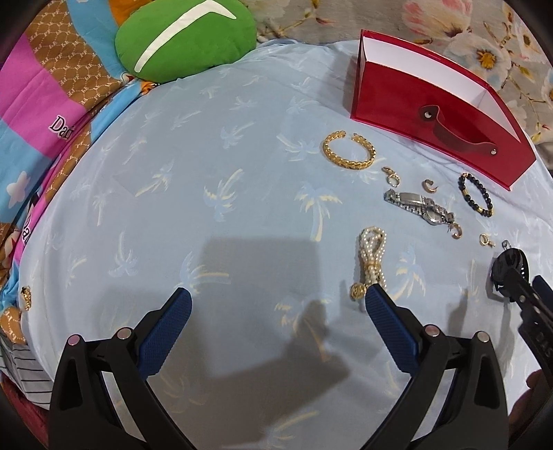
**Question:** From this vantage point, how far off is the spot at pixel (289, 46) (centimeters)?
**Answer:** 38 centimeters

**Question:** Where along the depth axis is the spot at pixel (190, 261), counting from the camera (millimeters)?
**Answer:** 164 millimeters

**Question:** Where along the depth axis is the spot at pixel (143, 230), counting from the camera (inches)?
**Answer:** 7 inches

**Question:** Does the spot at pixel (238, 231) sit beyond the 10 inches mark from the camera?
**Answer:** No

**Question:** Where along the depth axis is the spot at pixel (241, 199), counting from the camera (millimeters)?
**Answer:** 191 millimeters

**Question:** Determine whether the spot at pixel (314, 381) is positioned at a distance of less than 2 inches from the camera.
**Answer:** No

